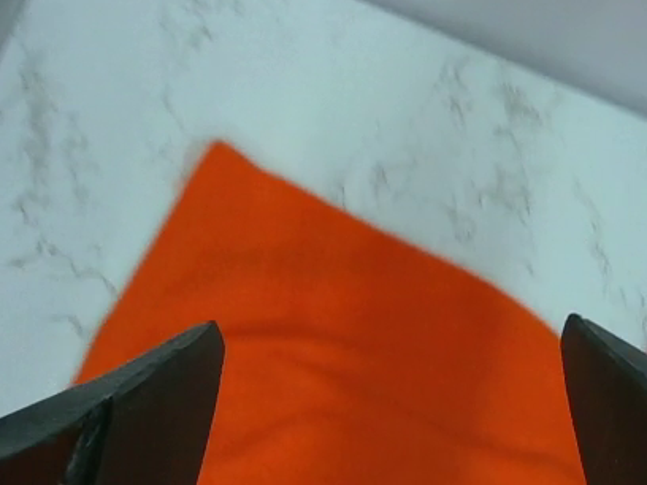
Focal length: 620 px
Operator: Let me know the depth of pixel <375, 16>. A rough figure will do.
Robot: 17 in
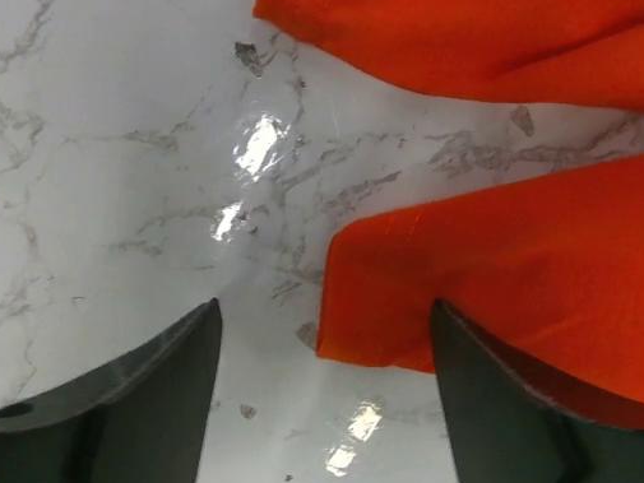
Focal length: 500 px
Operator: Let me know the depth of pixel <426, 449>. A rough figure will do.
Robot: 6 in
